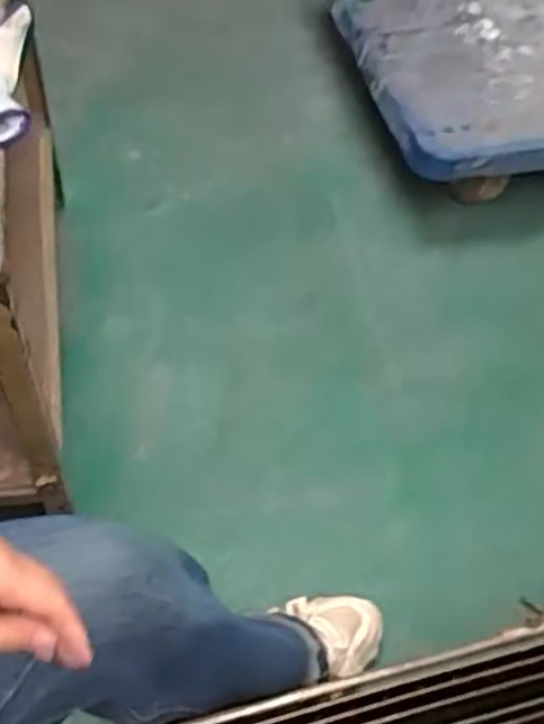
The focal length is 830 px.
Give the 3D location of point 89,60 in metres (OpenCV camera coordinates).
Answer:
(-0.350, -0.570, 1.607)

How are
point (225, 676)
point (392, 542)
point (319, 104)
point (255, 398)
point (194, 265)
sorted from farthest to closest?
point (319, 104) → point (194, 265) → point (255, 398) → point (392, 542) → point (225, 676)

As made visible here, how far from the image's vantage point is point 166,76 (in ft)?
5.143

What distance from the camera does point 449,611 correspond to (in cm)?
99.4

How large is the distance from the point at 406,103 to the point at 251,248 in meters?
0.298

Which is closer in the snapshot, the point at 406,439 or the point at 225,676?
the point at 225,676

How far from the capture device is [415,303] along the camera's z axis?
1265 mm

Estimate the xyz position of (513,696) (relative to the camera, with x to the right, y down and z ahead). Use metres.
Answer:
(0.208, 0.291, 0.724)

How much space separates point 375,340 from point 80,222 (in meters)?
0.506

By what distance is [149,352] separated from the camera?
1165mm

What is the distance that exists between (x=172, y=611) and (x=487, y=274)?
89.3cm

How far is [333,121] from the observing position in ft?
4.719

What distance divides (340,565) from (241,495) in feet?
0.496

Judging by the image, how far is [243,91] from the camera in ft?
5.013

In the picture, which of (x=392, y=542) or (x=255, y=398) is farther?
(x=255, y=398)

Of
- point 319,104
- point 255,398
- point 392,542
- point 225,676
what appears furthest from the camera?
point 319,104

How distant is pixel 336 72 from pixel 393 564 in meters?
0.903

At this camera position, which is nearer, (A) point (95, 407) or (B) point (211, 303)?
(A) point (95, 407)

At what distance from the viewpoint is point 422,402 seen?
3.852ft

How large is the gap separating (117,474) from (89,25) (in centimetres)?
100.9

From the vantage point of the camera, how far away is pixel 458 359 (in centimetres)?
121.5

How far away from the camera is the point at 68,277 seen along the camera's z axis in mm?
1244

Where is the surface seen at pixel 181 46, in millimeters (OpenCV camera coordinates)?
(-180, -605, 1661)
